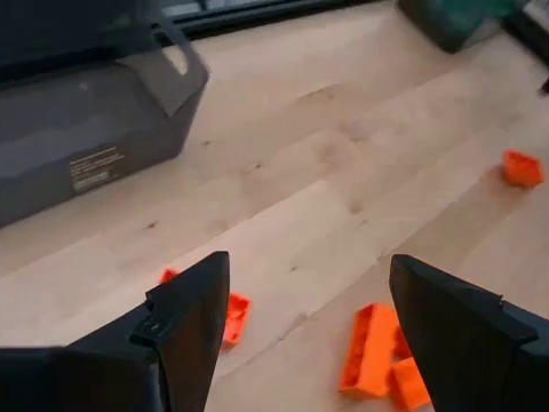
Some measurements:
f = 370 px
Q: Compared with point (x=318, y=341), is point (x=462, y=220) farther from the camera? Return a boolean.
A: true
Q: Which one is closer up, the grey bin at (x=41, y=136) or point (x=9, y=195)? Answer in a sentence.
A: Point (x=9, y=195) is closer.
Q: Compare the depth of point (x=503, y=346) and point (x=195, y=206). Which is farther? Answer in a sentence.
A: It would be point (x=195, y=206).
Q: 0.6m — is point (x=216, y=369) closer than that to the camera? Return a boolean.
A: true
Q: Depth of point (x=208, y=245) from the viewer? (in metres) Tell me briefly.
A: 0.297m from the camera.
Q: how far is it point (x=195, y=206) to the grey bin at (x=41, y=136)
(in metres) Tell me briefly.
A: Somewhere around 0.138m.
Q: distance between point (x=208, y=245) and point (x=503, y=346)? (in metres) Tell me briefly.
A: 0.254m or so.
